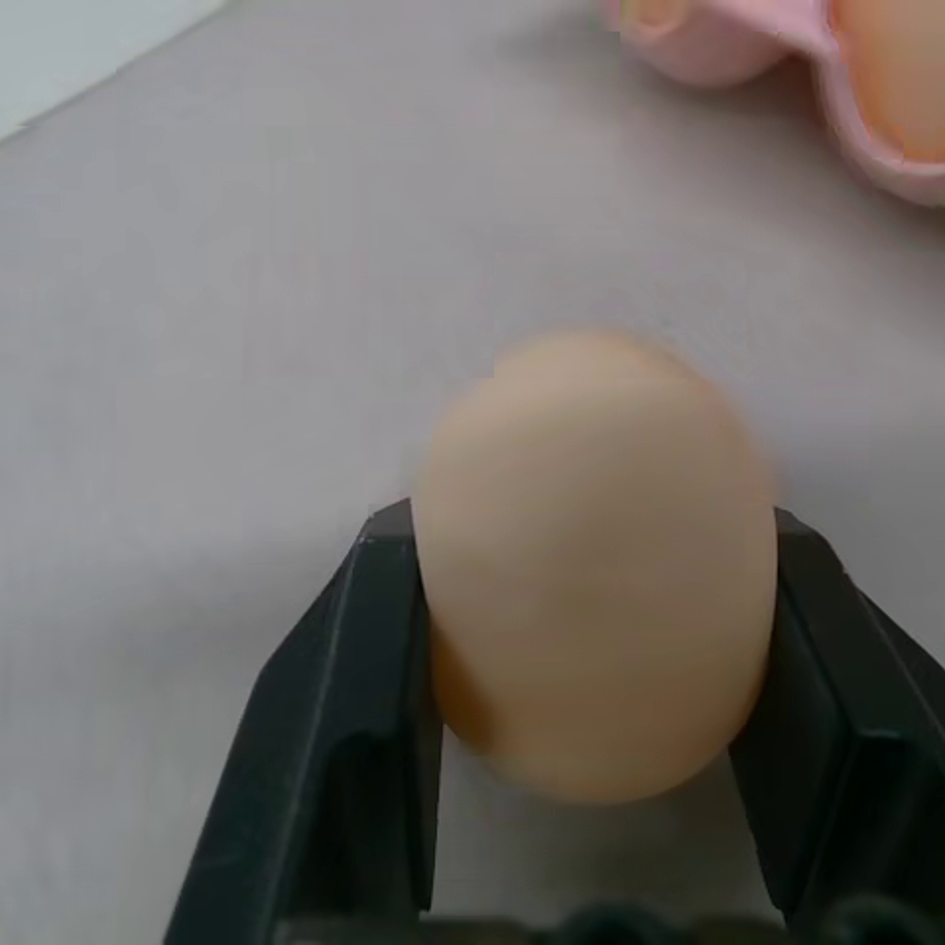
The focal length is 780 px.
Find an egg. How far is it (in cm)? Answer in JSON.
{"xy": [593, 503], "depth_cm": 6.6}
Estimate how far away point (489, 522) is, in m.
0.068
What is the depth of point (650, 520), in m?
0.066
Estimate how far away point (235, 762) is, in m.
0.061
